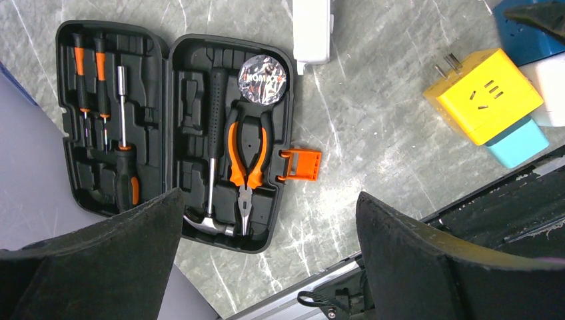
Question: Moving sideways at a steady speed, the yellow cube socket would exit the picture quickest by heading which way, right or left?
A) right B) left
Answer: A) right

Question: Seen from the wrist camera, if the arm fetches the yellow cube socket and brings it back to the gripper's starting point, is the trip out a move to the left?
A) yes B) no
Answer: B) no

